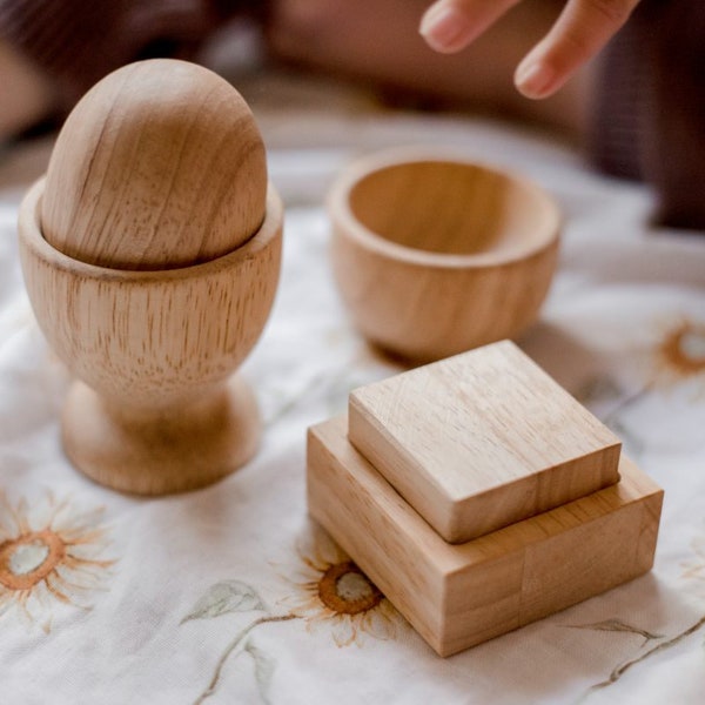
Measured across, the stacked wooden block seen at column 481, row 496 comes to 7 cm.
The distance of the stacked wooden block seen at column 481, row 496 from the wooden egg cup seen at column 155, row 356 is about 8 cm.
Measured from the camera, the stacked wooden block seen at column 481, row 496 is 38 cm away.
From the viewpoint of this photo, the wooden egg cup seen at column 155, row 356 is 40 cm away.
